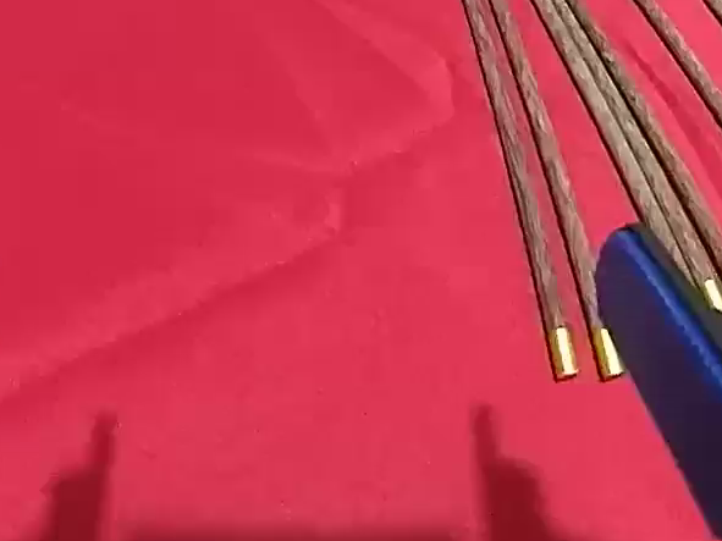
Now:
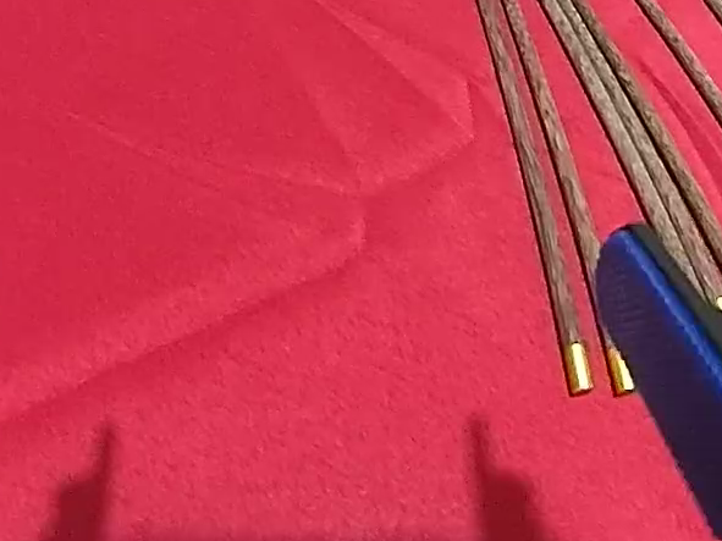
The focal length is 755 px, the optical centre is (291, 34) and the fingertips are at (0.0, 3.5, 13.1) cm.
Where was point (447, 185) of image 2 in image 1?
[426, 164]
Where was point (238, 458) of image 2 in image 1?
[216, 446]
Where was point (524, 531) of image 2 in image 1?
[531, 523]
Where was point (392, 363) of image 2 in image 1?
[372, 347]
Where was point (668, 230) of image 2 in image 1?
[654, 211]
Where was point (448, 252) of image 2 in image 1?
[428, 233]
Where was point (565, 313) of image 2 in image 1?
[549, 296]
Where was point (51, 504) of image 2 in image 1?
[44, 497]
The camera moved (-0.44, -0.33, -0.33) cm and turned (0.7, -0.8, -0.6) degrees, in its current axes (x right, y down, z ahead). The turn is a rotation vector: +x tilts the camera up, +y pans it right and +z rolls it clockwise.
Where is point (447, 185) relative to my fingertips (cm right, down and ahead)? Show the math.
In image 1: (426, 164)
Lens distortion: too large to triangulate
Depth by eye: about 25.7 cm
Right of the camera: about 5.5 cm
Down from the camera: about 5.3 cm
Offset = (right, down, depth) - fingertips = (5.5, 5.3, 25.7) - (0.0, 3.5, 13.1) = (5.5, 1.8, 12.6) cm
Would closing now pinch that exact spot? no
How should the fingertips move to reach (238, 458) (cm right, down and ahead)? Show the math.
In image 1: (216, 446)
Lens distortion: too large to triangulate
Depth by eye: about 19.7 cm
Right of the camera: about -1.5 cm
Down from the camera: about 12.5 cm
Offset = (right, down, depth) - fingertips = (-1.5, 12.5, 19.7) - (0.0, 3.5, 13.1) = (-1.5, 9.0, 6.6) cm
Would closing now pinch that exact spot? no
